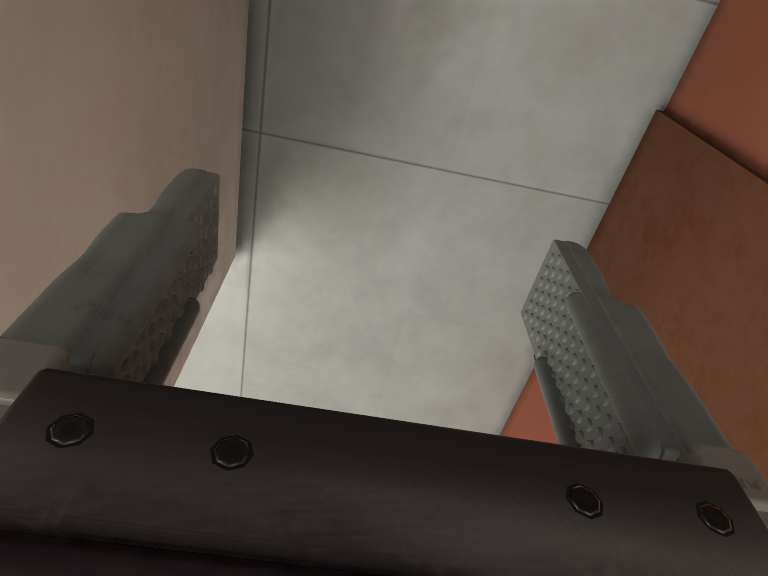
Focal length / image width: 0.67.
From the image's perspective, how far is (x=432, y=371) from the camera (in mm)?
1721

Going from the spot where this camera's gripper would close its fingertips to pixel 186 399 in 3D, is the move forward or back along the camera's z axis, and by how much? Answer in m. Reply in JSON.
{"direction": "back", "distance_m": 0.089}

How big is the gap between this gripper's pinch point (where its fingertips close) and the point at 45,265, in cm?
46.5

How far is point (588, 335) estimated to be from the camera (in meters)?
0.12

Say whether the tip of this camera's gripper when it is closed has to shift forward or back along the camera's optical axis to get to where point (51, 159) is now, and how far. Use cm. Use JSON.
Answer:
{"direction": "forward", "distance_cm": 31.7}

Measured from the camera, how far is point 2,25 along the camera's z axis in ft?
1.24

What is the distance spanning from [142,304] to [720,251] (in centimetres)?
108.3

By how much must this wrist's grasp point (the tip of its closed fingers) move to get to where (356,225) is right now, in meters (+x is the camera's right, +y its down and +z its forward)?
(-0.075, -0.159, 1.261)

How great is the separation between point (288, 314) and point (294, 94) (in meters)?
0.66

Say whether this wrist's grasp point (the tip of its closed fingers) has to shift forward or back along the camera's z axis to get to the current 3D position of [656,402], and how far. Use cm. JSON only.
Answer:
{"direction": "back", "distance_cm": 5.4}

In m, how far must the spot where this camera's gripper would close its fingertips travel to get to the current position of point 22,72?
0.41

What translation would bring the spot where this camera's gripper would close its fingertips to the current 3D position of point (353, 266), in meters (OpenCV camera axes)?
(-0.087, -0.050, 1.336)

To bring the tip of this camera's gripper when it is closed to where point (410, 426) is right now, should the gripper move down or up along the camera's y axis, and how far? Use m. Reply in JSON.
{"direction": "down", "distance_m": 0.030}

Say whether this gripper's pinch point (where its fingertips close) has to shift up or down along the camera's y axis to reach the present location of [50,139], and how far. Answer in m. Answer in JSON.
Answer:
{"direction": "up", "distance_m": 0.121}

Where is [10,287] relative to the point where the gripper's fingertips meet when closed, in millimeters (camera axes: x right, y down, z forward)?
(-318, 11, 289)

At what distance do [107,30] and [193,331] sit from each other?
2.305 feet

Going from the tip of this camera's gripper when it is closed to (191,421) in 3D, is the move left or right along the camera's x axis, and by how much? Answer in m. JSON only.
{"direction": "left", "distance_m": 0.023}

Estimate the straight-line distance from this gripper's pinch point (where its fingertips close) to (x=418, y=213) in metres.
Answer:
1.26

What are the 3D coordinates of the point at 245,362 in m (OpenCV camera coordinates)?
(-0.455, 0.245, 1.704)

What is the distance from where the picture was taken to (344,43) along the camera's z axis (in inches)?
45.49
